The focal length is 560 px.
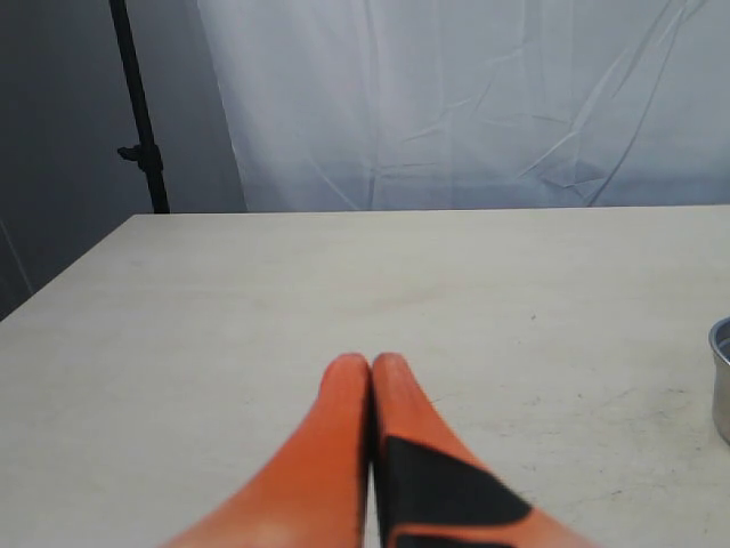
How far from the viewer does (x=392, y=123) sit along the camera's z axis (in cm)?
73.2

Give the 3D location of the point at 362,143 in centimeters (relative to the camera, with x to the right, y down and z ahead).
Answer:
(-0.2, -14.1, 75.1)

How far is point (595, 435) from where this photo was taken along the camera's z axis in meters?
0.365

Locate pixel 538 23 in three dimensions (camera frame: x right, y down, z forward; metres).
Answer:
(0.202, -0.259, 0.652)

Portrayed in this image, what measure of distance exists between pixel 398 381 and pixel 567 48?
66.0 centimetres

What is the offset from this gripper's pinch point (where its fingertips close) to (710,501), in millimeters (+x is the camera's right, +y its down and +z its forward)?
(192, 110, 197)

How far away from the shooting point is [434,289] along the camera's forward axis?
535 mm

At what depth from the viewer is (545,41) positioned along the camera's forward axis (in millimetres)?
661

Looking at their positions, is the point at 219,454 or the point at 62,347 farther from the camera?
the point at 62,347

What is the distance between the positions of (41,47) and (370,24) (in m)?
0.706

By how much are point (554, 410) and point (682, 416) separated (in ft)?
0.264

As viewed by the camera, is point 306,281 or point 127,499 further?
point 306,281

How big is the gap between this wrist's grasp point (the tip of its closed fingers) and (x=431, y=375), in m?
0.317

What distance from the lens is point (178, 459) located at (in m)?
0.373

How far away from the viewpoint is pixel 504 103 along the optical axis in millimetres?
702

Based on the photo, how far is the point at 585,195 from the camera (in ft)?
2.452

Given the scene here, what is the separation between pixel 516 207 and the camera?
0.768 m

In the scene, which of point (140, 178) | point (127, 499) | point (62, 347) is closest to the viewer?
point (127, 499)

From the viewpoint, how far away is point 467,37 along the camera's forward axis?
669 mm

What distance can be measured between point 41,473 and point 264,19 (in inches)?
21.17

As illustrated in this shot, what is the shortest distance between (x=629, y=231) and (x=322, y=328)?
0.360m

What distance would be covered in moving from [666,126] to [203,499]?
0.654 metres

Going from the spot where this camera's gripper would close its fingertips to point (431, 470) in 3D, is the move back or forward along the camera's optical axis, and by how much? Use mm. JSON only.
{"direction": "back", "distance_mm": 45}

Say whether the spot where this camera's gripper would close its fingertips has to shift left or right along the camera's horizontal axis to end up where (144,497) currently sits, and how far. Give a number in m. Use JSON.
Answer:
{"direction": "left", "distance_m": 0.137}

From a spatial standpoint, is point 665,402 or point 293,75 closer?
point 665,402

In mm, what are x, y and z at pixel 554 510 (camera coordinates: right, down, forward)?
(108, 147, 319)

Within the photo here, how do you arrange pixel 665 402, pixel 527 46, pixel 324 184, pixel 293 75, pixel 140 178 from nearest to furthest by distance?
1. pixel 665 402
2. pixel 527 46
3. pixel 293 75
4. pixel 324 184
5. pixel 140 178
